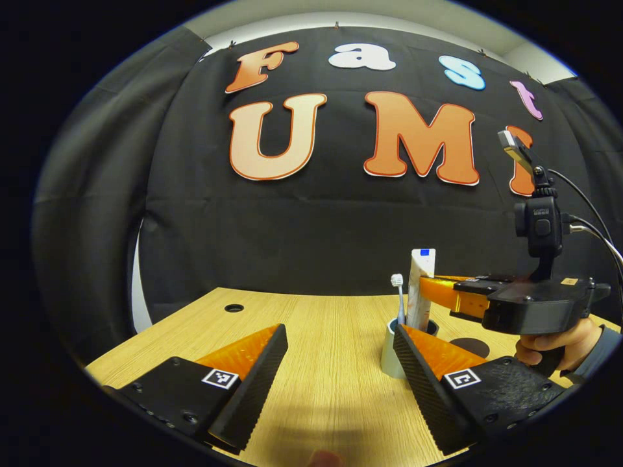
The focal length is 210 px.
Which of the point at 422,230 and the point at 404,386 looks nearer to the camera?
the point at 404,386

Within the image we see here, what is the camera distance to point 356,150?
56.7 centimetres

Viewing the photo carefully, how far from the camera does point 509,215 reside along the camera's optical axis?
49.4 cm

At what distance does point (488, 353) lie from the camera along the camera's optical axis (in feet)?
0.711

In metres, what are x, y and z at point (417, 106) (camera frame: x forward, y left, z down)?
(0.522, -0.345, -0.509)

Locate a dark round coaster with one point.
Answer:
[468,347]

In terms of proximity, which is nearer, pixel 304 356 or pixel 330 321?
pixel 304 356

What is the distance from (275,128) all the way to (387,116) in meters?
0.364

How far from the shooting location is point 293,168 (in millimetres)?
594

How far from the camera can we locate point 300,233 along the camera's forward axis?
0.620 m

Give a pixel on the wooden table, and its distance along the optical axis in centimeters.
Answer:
[322, 325], 45.7 centimeters

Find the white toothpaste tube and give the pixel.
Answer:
(418, 306)

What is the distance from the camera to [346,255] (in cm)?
61.3

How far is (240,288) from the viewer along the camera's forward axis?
678 mm

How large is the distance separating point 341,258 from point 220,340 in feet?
1.400

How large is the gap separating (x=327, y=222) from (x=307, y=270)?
182 mm

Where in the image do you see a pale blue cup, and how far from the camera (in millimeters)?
[389, 355], 256 millimeters

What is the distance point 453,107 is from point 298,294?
0.960m

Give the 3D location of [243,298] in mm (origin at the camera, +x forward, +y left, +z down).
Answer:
(616, 224, 234)

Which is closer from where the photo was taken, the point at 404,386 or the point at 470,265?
the point at 404,386

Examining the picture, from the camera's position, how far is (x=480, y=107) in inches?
17.96
